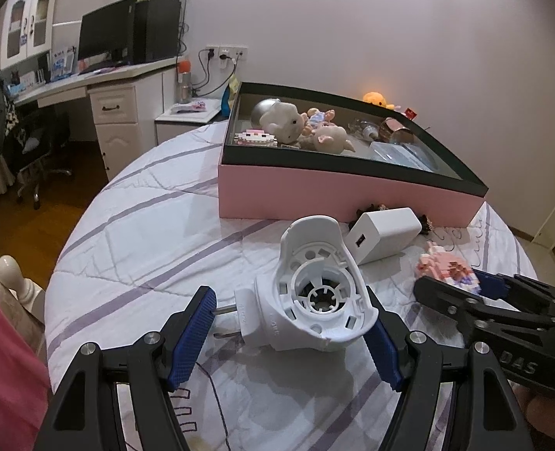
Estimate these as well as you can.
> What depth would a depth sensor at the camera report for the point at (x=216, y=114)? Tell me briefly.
Looks like 1122 mm.
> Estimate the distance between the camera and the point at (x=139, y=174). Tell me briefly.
Looks like 202 mm.
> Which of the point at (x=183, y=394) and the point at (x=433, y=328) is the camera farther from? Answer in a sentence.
The point at (x=433, y=328) lies farther out.
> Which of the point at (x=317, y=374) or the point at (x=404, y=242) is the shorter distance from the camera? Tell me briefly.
The point at (x=317, y=374), it seems.
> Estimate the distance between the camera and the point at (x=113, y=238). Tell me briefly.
Roughly 143 mm from the viewpoint.
